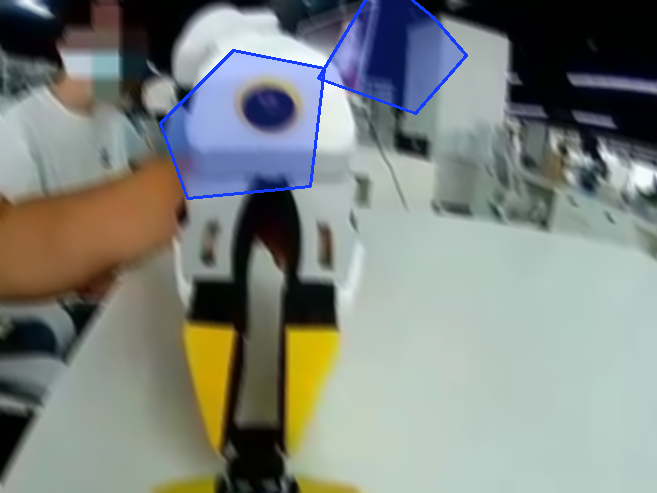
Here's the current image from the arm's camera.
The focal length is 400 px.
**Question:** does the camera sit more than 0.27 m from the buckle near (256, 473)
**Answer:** no

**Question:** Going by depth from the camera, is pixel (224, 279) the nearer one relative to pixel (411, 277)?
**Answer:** yes

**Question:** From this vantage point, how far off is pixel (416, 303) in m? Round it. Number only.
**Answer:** 0.31

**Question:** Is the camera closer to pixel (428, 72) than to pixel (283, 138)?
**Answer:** no

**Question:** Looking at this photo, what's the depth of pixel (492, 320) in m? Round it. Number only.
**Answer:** 0.30

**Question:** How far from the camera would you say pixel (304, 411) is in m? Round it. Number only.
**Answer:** 0.14

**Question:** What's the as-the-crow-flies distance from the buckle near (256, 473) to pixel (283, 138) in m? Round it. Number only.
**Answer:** 0.12

